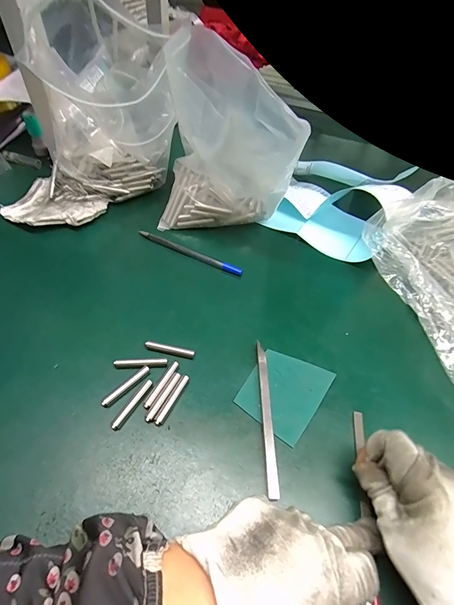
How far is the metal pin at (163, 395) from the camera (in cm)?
30.2
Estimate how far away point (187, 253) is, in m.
0.415
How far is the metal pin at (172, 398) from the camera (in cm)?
30.2
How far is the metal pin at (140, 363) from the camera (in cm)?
32.1
